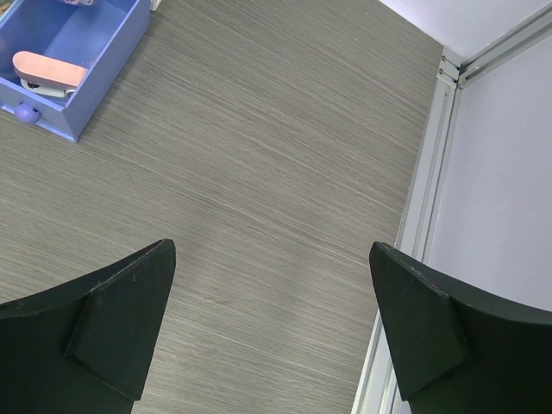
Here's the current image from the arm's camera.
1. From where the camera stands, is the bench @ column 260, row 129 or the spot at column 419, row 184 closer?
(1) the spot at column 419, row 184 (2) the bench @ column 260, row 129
(2) the bench @ column 260, row 129
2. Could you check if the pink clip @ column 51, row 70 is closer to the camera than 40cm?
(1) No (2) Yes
(2) Yes
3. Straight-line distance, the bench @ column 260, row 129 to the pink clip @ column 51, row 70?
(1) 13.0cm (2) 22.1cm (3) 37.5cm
(2) 22.1cm
